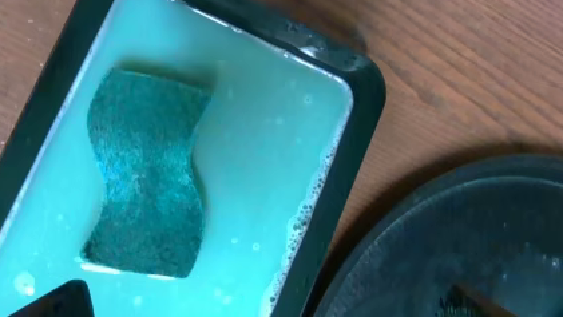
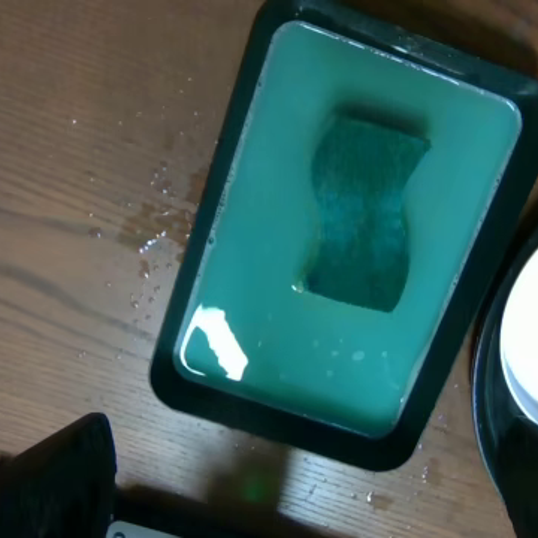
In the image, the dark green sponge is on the right.
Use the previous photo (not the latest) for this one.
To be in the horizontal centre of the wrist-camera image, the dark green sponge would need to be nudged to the right.
